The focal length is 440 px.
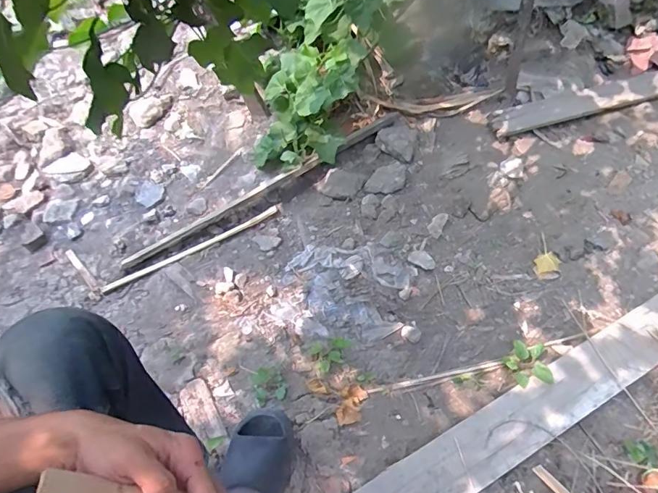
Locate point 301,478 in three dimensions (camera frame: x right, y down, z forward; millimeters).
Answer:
(-50, 419, 785)

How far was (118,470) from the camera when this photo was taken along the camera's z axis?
0.336 metres

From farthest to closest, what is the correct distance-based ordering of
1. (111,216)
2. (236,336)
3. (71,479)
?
(111,216)
(236,336)
(71,479)

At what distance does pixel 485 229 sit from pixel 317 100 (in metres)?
0.539

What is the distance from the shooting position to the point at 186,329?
105.9 centimetres

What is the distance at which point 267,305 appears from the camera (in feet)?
3.562

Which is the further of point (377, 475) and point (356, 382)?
point (356, 382)

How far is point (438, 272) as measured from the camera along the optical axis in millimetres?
1069

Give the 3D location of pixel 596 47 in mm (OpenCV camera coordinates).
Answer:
(794, -589, 1292)

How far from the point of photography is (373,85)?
1.387 m

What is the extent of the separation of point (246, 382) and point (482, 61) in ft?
3.850

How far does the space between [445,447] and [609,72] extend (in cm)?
115.9

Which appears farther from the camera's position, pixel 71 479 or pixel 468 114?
pixel 468 114

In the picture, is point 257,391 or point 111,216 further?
point 111,216

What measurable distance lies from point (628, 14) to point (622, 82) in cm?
22.4

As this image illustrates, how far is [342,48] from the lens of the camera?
1103 mm

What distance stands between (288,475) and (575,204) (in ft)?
3.000

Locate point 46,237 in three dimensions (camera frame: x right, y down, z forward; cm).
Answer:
(-80.9, -2.6, 129.4)

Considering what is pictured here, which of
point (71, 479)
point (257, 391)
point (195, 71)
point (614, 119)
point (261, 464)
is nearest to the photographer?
point (71, 479)

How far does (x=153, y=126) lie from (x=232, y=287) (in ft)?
2.456

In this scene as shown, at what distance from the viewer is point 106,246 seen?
49.62 inches

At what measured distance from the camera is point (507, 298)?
3.275ft

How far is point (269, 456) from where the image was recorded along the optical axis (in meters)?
0.769
